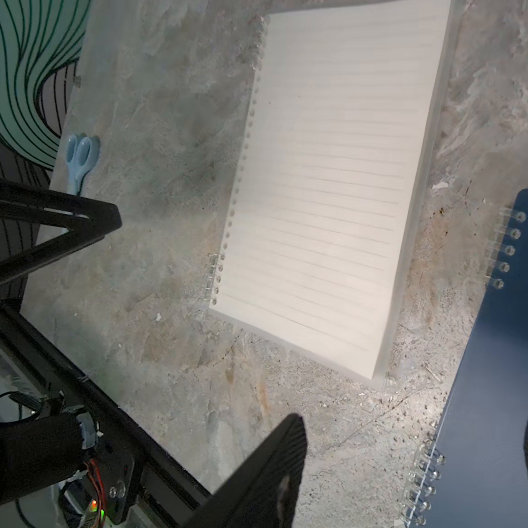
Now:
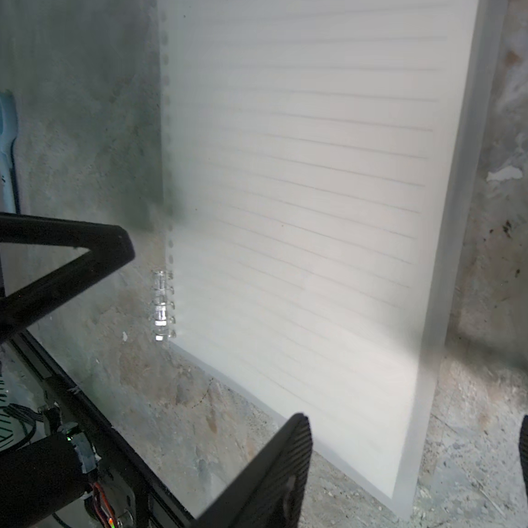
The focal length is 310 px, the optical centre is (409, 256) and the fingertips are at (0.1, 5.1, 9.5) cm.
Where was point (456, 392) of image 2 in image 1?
[414, 306]
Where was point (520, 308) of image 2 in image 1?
[447, 251]
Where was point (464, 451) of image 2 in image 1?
[417, 343]
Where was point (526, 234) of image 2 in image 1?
[450, 213]
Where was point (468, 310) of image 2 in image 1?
[421, 256]
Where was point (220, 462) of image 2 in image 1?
[230, 409]
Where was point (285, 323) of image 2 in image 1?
[308, 278]
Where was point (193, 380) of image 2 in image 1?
[219, 341]
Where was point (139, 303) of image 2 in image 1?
[182, 287]
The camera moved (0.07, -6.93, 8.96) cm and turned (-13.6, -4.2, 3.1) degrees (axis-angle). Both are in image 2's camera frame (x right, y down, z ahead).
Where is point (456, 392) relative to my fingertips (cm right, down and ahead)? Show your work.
In image 1: (414, 306)
Lens distortion: small
With the camera's turn undone = (414, 306) rotated by (13.6, 4.2, -3.1) degrees = (437, 231)
Disparity in y = 231 - 392 = -161 px
Pixels from centre = 231 - 256 = -25 px
Depth = (focal length · move down - pixels from centre · move ahead) / disparity = (310 · (-6.93) - (-25) · 8.96) / (-161) = (-2148.3 - (-224)) / (-161) = -1924.3 / (-161) = 12.0 cm
Right of the camera ≈ 1.8 cm
Down from the camera ≈ 4.9 cm
Offset = (right, down, depth) - fingertips = (1.8, 4.9, 12.0) - (0.1, 5.1, 9.5) = (1.7, -0.2, 2.5) cm
Would closing now pinch that exact spot? no
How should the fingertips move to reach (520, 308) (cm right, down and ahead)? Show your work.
In image 1: (447, 251)
Lens distortion: small
With the camera's turn undone = (447, 251) rotated by (13.6, 4.2, -3.1) degrees = (470, 172)
Disparity in y = 172 - 308 = -136 px
Pixels from centre = 172 - 256 = -84 px
Depth = (focal length · move down - pixels from centre · move ahead) / disparity = (310 · (-6.93) - (-84) · 8.96) / (-136) = (-2148.3 - (-752.64)) / (-136) = -1395.66 / (-136) = 10.3 cm
Right of the camera = (x - centre x) · depth / focal length = (520 - 409) · 10.3 / 310 = 3.7 cm
Down from the camera = (y - centre y) · depth / focal length = (308 - 256) · 10.3 / 310 = 1.7 cm
Offset = (right, down, depth) - fingertips = (3.7, 1.7, 10.3) - (0.1, 5.1, 9.5) = (3.6, -3.4, 0.8) cm
Would closing now pinch that exact spot? no
